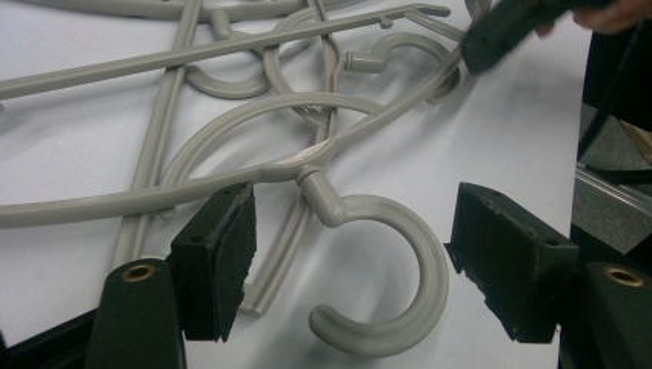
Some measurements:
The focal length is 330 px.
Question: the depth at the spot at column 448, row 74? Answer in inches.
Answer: 8.7 inches

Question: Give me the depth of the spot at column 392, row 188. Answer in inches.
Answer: 7.6 inches

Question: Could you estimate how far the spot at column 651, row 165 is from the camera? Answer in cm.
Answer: 127.9 centimetres

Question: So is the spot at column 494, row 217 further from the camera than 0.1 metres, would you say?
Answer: No

